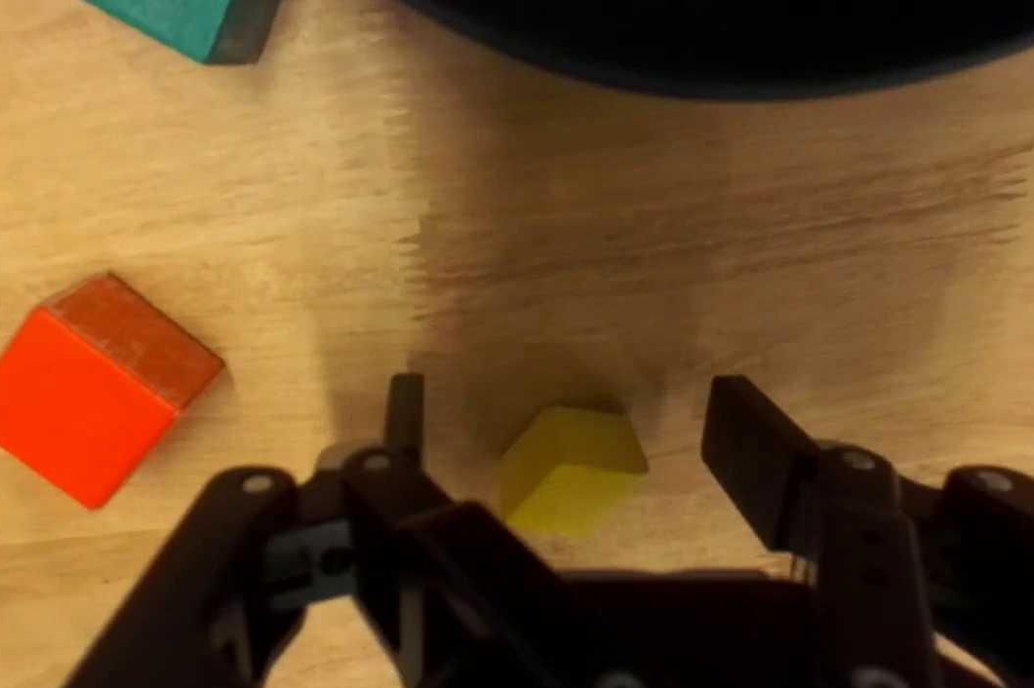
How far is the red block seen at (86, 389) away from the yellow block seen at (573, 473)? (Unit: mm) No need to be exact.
Approximately 106mm

